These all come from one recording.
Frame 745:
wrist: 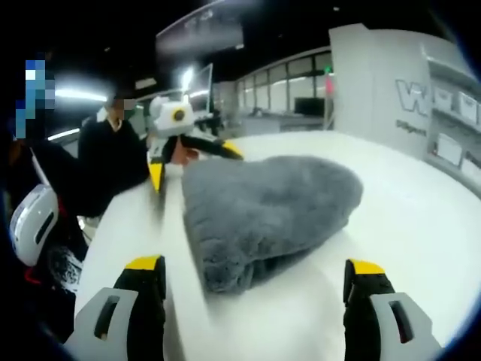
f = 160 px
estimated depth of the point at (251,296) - 118 mm
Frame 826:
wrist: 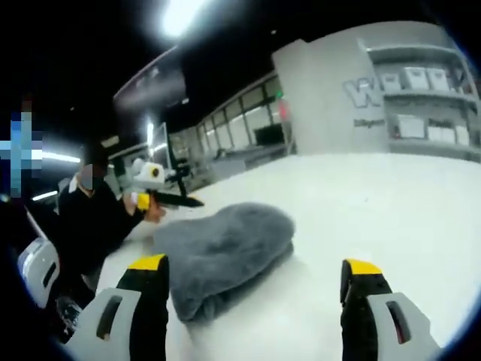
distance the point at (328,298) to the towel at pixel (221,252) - 135 mm
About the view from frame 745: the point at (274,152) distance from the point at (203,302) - 465 mm
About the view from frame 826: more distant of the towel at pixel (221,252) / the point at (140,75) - The point at (140,75)
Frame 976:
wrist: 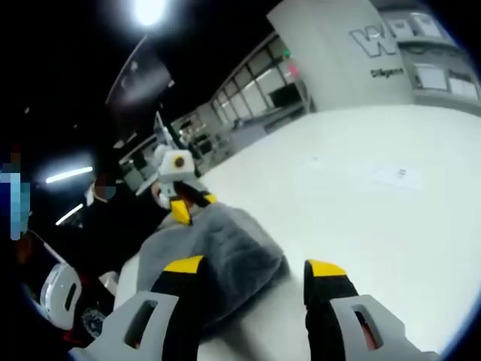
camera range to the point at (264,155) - 560 mm
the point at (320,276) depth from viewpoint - 78 mm
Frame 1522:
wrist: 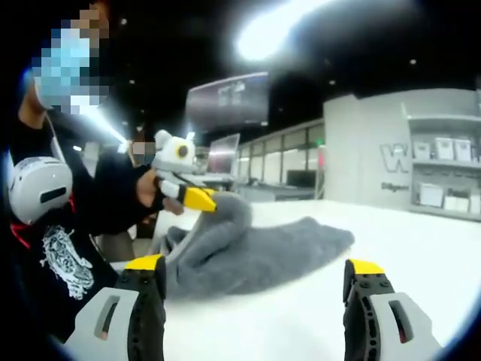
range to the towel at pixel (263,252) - 223 mm
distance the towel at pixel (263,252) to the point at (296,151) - 4461 mm
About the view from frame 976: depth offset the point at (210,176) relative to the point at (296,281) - 523 mm
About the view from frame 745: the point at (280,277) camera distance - 135 mm
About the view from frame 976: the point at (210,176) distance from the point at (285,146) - 332 mm
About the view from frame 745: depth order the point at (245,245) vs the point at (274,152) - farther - The point at (274,152)
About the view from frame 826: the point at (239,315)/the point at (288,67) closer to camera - The point at (239,315)
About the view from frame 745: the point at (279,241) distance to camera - 111 mm
